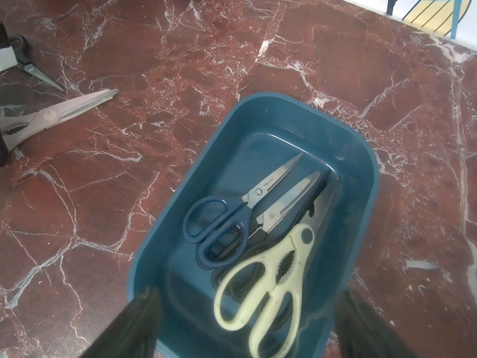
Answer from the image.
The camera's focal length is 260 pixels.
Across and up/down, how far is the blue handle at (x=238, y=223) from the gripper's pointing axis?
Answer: 0.010 metres left; 0.087 metres down.
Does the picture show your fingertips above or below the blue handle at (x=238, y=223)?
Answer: Below.
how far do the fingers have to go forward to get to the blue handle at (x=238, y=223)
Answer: Approx. 0.145 metres.
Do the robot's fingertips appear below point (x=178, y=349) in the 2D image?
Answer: No.
